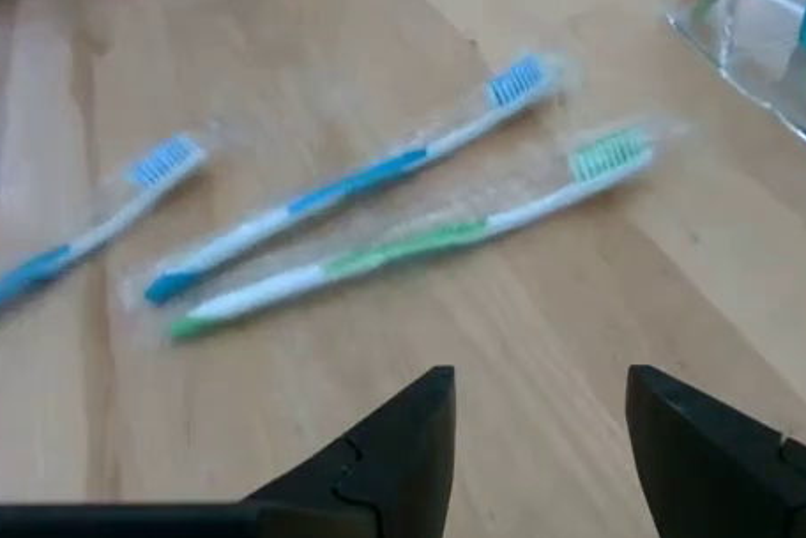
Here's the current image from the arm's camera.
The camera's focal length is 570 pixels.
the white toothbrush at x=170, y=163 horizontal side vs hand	left
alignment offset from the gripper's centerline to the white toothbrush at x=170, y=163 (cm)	left 14.5 / up 2.1
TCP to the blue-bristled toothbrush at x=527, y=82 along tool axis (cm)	16.1
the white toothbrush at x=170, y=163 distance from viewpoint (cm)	24.1
